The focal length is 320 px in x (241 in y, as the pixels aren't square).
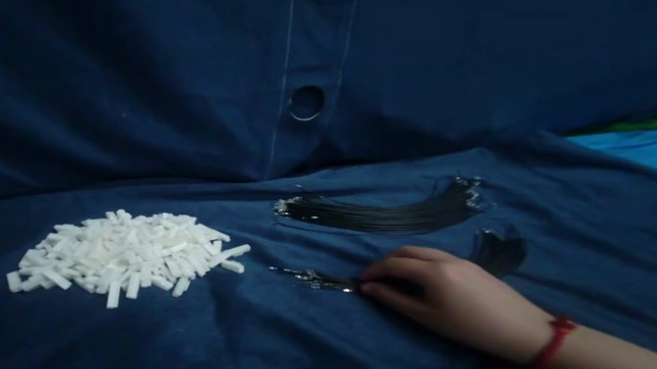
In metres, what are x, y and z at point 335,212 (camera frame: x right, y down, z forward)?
(0.007, 0.048, 0.438)

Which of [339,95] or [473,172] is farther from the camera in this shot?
[473,172]

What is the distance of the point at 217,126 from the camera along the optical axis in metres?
0.380

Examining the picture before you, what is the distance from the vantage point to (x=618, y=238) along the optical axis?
455mm

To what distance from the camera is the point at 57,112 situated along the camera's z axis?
297 mm

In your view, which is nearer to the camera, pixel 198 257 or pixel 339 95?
pixel 198 257

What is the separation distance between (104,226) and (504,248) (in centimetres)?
43.4

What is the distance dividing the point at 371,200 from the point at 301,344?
29.5 centimetres

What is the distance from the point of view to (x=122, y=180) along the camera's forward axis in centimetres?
37.0

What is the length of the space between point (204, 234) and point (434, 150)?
440 mm

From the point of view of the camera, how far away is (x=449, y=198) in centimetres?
51.6

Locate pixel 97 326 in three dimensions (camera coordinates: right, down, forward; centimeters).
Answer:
(-17.7, 14.9, 20.1)

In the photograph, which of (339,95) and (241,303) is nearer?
(241,303)

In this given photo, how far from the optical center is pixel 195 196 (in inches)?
16.02

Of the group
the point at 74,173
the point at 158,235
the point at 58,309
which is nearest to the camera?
the point at 58,309

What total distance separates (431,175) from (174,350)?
0.489 m

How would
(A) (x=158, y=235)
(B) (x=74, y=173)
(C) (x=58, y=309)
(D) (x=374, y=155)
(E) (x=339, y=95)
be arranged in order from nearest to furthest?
(C) (x=58, y=309), (A) (x=158, y=235), (B) (x=74, y=173), (E) (x=339, y=95), (D) (x=374, y=155)

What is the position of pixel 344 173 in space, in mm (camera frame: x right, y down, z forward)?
(21, -22, 551)

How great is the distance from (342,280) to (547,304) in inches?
6.57

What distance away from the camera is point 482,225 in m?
0.456

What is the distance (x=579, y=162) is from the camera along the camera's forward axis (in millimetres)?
651

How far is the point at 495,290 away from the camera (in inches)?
10.06

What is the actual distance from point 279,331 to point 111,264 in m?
0.171
